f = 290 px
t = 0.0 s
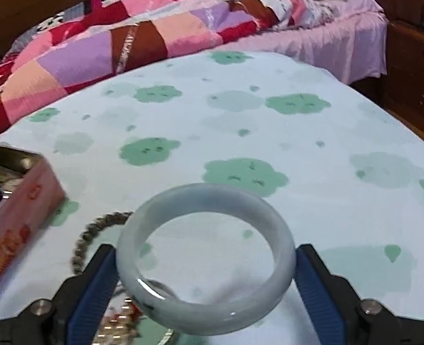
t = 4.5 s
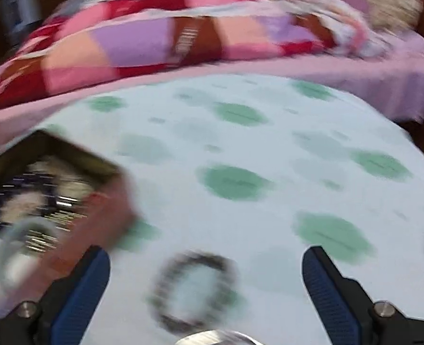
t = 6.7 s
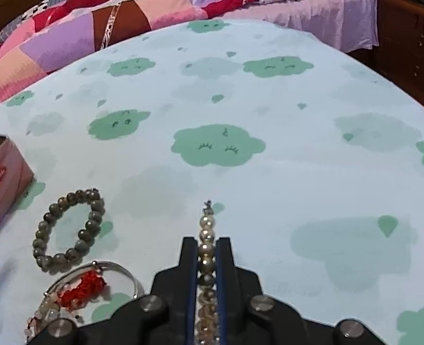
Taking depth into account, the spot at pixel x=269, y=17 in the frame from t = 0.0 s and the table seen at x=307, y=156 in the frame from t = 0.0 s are 95.2 centimeters apart.
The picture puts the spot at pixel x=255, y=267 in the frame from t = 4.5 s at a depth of 21.2 centimeters.
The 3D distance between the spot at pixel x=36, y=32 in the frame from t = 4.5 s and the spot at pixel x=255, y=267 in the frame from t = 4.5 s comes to 150.5 centimeters.
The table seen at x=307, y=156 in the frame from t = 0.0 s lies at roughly 24.2 centimeters from the camera.
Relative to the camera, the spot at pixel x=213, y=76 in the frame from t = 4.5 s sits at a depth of 44.1 centimeters.
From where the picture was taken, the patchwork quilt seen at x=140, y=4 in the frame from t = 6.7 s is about 83.4 centimeters away.
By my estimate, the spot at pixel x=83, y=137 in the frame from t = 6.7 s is 26.0 centimeters from the camera.
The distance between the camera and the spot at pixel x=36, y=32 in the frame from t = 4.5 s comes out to 114.1 centimeters.
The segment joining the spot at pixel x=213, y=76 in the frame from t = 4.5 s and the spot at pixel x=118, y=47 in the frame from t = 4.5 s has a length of 47.7 centimeters.
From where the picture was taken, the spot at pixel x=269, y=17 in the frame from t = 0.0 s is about 98.9 centimeters away.
